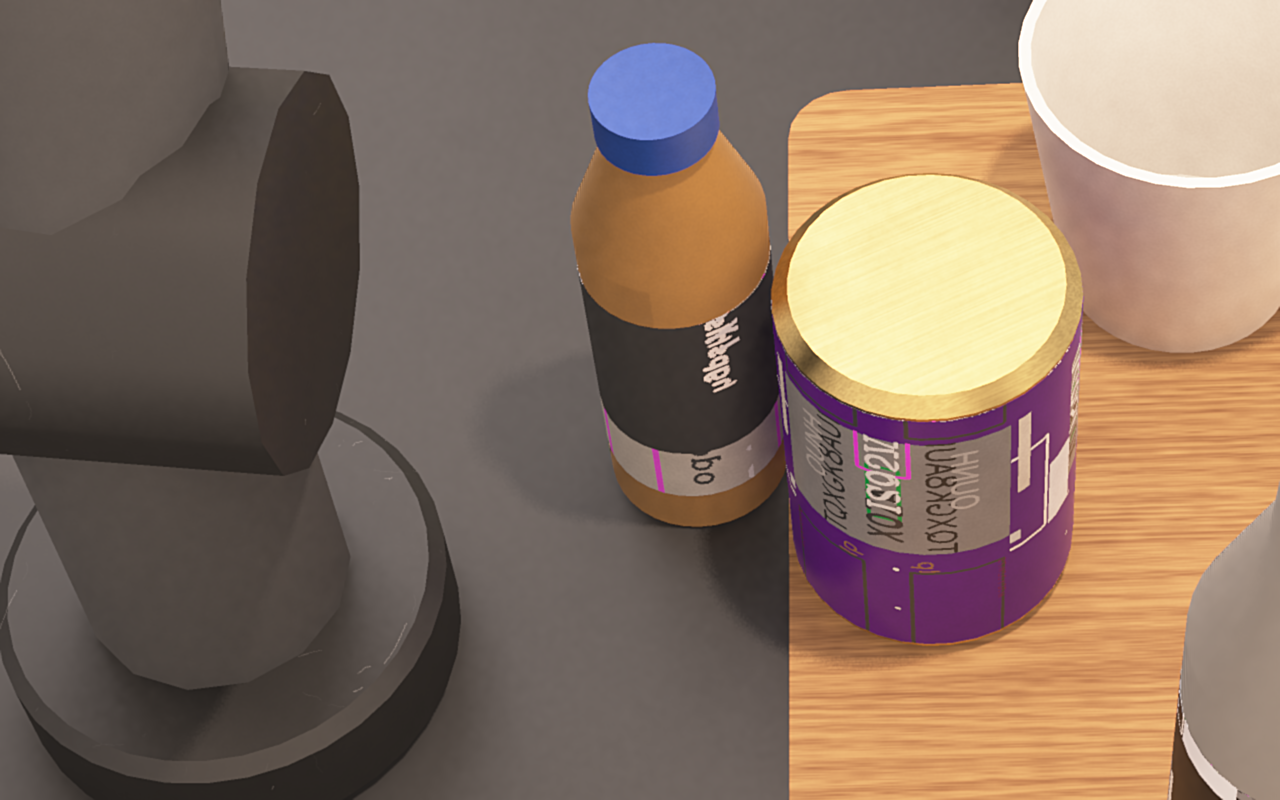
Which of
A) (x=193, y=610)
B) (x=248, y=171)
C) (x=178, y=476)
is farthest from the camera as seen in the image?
(x=193, y=610)

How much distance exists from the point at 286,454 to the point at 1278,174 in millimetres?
264

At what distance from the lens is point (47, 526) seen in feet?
2.37

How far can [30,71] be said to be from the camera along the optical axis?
1.979 ft

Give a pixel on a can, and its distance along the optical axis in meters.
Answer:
[929,404], 0.694 meters

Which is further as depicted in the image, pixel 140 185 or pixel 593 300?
pixel 593 300

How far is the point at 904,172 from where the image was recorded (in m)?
0.88

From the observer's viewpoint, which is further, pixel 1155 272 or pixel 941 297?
pixel 1155 272

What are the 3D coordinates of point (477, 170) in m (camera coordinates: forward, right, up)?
(0.892, -0.048, 0.068)

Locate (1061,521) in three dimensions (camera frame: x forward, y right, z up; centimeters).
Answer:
(76.4, 10.7, -3.1)

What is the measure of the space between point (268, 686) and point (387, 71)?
0.24m

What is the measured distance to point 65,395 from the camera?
63.7 centimetres

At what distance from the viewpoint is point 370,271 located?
0.87m

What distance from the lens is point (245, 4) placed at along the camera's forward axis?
941mm

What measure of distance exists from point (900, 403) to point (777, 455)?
114 millimetres

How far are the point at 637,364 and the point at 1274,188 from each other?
0.17m

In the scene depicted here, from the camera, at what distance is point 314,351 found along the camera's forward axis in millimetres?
672

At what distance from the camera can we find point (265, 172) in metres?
0.62
